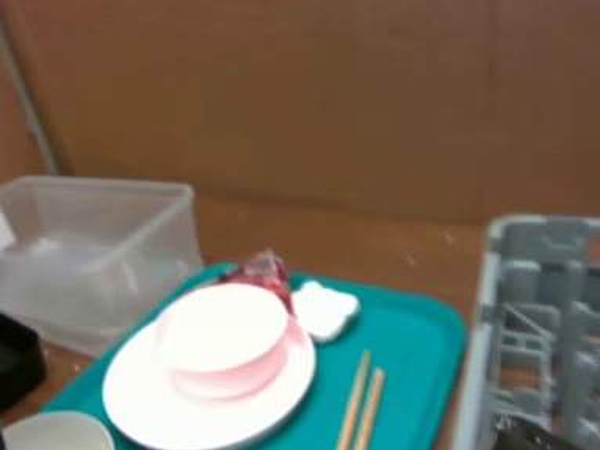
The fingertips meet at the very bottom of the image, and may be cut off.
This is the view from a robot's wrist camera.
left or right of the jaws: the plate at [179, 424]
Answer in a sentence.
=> Relative to the end effector, the plate at [179, 424] falls on the left.
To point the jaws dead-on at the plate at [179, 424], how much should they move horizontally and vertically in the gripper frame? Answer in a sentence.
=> The alignment correction needed for the plate at [179, 424] in the gripper's frame is 56 mm left and 226 mm down.
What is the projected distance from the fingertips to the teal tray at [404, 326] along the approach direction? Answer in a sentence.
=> The along-axis distance from the fingertips to the teal tray works out to 336 mm.
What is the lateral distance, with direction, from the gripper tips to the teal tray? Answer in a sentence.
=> The arm's lateral step to align the jaws with the teal tray is 147 mm right.
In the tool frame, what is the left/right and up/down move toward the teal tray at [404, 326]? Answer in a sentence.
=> To line the gripper up with the teal tray at [404, 326] in its own frame, it should move 147 mm right and 188 mm down.
